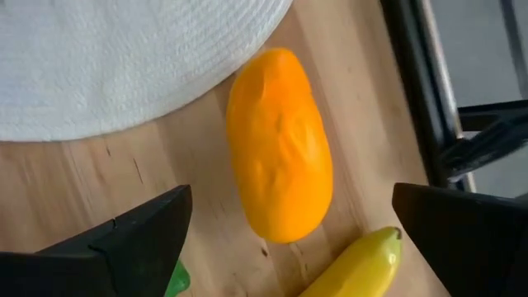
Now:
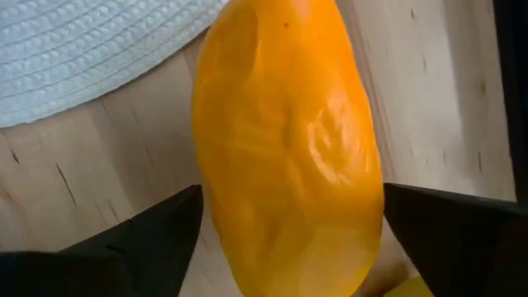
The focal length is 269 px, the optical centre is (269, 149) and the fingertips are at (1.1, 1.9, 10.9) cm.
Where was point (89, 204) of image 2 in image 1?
[151, 183]
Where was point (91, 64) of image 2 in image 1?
[161, 97]
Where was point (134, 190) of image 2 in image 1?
[180, 175]
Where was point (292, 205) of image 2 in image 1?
[281, 163]
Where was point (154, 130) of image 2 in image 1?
[195, 137]
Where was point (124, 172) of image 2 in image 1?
[174, 163]
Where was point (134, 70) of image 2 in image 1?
[186, 100]
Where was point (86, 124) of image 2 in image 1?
[154, 133]
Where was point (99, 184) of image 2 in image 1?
[158, 170]
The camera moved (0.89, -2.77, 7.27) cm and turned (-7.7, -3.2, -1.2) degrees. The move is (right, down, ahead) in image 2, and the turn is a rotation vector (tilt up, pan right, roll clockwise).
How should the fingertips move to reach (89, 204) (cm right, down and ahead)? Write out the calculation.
In image 1: (151, 183)
Lens distortion: small
With the camera's turn undone = (151, 183) rotated by (7.7, 3.2, 1.2) degrees = (169, 144)
Disparity in x = 169 − 89 = 80 px
Pixels from centre = 169 − 269 = -100 px
Depth = (focal length × move right − pixels from centre × move ahead) ÷ disparity = (269 × 0.89 − (-100) × 7.27) ÷ 80 = (239.41 − (-727)) ÷ 80 = 966.41 ÷ 80 = 12.1 cm
Right of the camera = (x − centre x) × depth ÷ focal length = (89 − 269) × 12.1 ÷ 269 = -8.1 cm
Down from the camera = (y − centre y) × depth ÷ focal length = (204 − 149) × 12.1 ÷ 269 = 2.5 cm
From the fingertips = (right, down, depth) − fingertips = (-8.1, 2.5, 12.1) − (1.1, 1.9, 10.9) = (-9.2, 0.6, 1.2) cm
Between the fingers? no
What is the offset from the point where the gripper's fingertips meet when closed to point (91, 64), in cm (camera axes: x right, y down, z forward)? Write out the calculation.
In image 1: (161, 97)
Lens distortion: small
With the camera's turn undone = (161, 97) rotated by (7.7, 3.2, 1.2) degrees = (176, 58)
Disparity in x = 176 − 91 = 85 px
Pixels from centre = 176 − 269 = -93 px
Depth = (focal length × move right − pixels from centre × move ahead) ÷ disparity = (269 × 0.89 − (-93) × 7.27) ÷ 85 = (239.41 − (-676.11)) ÷ 85 = 915.52 ÷ 85 = 10.8 cm
Right of the camera ≈ -7.3 cm
Down from the camera ≈ -3.5 cm
From the fingertips = (right, down, depth) − fingertips = (-7.3, -3.5, 10.8) − (1.1, 1.9, 10.9) = (-8.4, -5.4, -0.1) cm
Between the fingers? no
